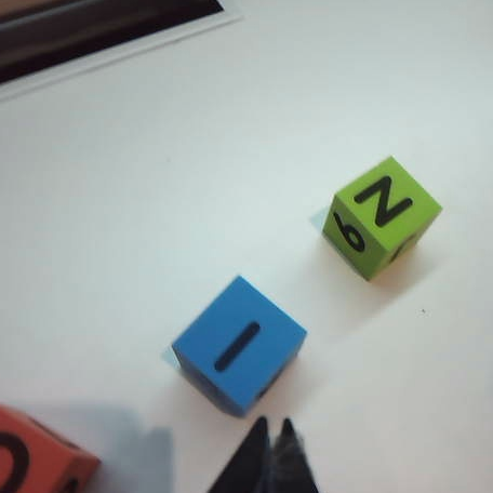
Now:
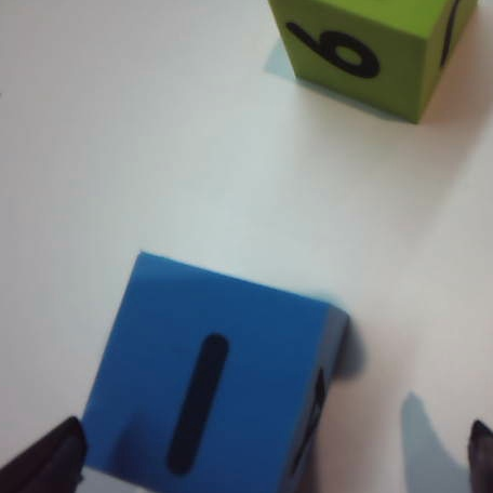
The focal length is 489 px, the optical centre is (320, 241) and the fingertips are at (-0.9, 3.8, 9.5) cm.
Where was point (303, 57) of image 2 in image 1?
[332, 227]
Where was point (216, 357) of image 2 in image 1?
[252, 332]
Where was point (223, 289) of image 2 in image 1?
[268, 307]
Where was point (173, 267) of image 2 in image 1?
[250, 289]
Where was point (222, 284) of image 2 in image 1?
[268, 305]
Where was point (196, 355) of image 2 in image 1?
[244, 327]
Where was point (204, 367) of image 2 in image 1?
[245, 333]
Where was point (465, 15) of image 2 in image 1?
[409, 246]
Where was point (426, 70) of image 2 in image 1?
[382, 261]
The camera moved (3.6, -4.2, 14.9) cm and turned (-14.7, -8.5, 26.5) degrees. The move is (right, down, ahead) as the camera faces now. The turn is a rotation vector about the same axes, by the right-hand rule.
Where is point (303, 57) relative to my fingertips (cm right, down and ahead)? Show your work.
Match in image 1: (332, 227)
Lens distortion: small
Without the rotation = (332, 227) rotated by (14.7, 8.5, -26.5) degrees = (367, 80)
Shift in x = 367 - 303 = 64 px
Pixels from centre = 367 - 320 = 47 px
Depth = (focal length * move right - pixels from centre * move ahead) / shift = (489 * 3.6 - 47 * 14.9) / 64 = (1760.4 - 700.3) / 64 = 1060.1 / 64 = 16.6 cm
Right of the camera = (x - centre x) * depth / focal length = (303 - 320) * 16.6 / 489 = -0.6 cm
Down from the camera = (y - centre y) * depth / focal length = (57 - 241) * 16.6 / 489 = -6.2 cm
From the fingertips = (right, down, depth) - fingertips = (-0.6, -6.2, 16.6) - (-0.9, 3.8, 9.5) = (0.3, -10.0, 7.1) cm
Between the fingers? no
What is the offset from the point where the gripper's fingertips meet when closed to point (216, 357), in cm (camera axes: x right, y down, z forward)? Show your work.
Match in image 1: (252, 332)
Lens distortion: small
Without the rotation = (252, 332) rotated by (14.7, 8.5, -26.5) degrees = (342, 213)
Shift in y = 213 - 357 = -144 px
Pixels from centre = 213 - 241 = -28 px
Depth = (focal length * move down - pixels from centre * move ahead) / shift = (489 * (-4.2) - (-28) * 14.9) / (-144) = (-2053.8 - (-417.2)) / (-144) = -1636.6 / (-144) = 11.4 cm
Right of the camera = (x - centre x) * depth / focal length = (216 - 320) * 11.4 / 489 = -2.4 cm
Down from the camera = (y - centre y) * depth / focal length = (357 - 241) * 11.4 / 489 = 2.7 cm
From the fingertips = (right, down, depth) - fingertips = (-2.4, 2.7, 11.4) - (-0.9, 3.8, 9.5) = (-1.5, -1.1, 1.9) cm
Between the fingers? no
